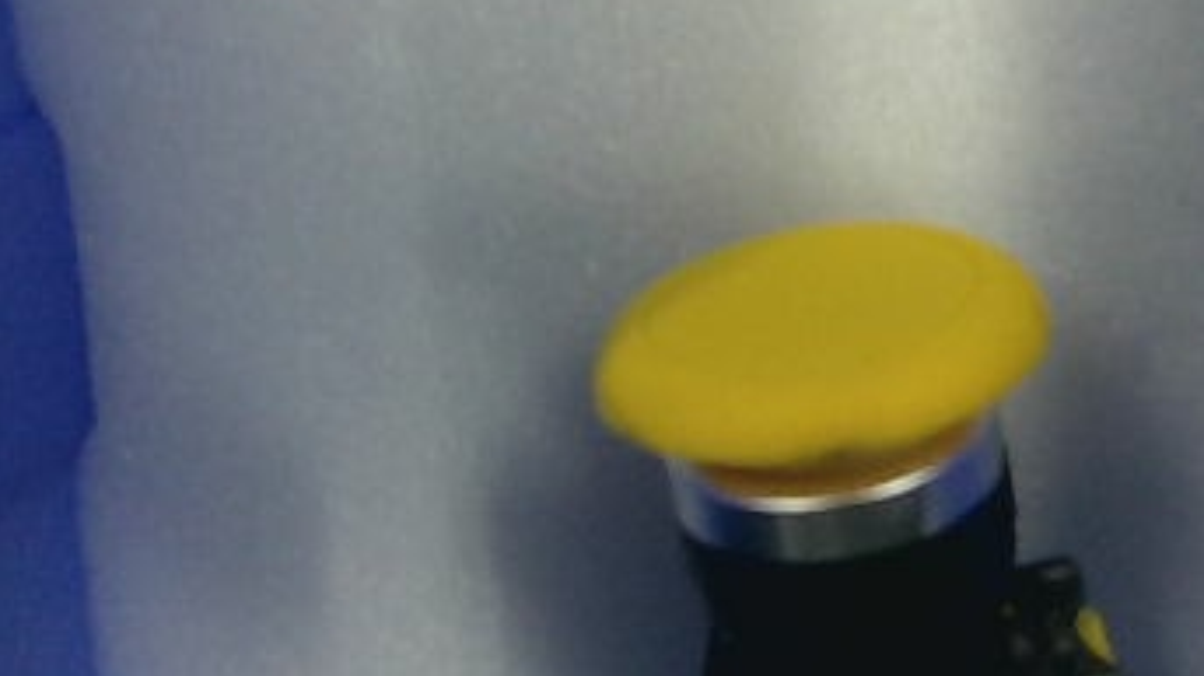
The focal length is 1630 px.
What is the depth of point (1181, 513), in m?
0.166
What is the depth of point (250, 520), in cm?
16.7
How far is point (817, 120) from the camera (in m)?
0.157
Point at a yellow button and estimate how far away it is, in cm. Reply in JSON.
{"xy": [817, 345], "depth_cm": 14.0}
